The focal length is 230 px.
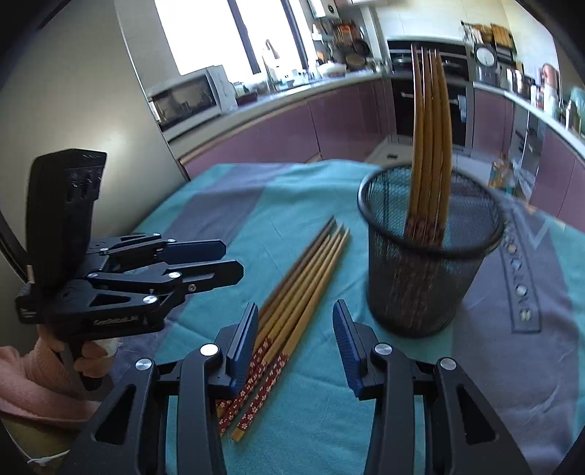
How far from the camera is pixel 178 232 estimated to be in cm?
33.9

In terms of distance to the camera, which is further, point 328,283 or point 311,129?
point 311,129

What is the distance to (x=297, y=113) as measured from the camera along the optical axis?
0.925m

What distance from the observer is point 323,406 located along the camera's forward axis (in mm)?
130

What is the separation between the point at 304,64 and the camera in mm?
1710

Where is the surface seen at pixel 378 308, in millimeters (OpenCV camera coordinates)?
(64, 42, 158)

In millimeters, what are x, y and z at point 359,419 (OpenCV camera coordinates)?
(44, 111, 116)

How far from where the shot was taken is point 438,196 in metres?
0.121

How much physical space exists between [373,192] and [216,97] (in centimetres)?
96.3

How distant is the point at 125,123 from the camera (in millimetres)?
345

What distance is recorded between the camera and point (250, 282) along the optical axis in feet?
0.743

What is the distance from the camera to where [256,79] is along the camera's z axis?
1.205 metres

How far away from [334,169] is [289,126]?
2.437 feet

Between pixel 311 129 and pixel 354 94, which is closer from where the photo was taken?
pixel 311 129

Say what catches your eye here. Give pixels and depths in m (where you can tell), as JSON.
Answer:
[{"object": "black mesh cup", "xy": [431, 262]}, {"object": "microwave", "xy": [190, 98], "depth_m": 0.684}]

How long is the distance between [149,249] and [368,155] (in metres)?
1.947

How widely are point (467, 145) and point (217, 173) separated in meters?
2.328

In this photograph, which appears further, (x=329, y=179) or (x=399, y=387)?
(x=329, y=179)
